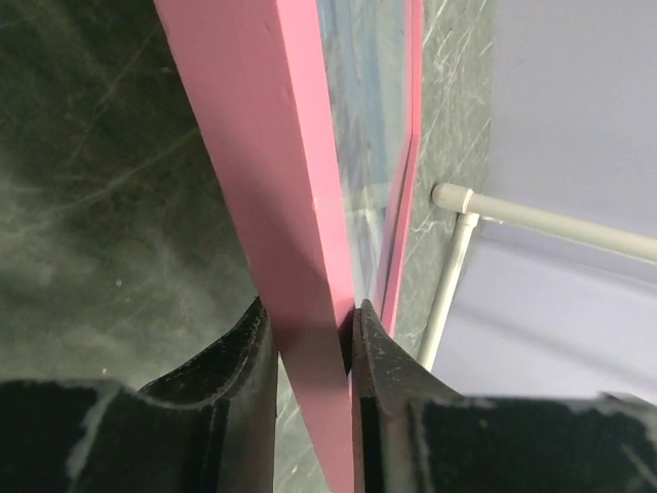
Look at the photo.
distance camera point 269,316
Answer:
It's roughly 11.7 cm from the lens.
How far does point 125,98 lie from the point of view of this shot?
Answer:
18.5 cm.
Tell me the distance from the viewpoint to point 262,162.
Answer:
I'd estimate 8.9 cm.
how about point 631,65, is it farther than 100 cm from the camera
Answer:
No.
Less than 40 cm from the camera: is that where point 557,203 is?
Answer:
No.
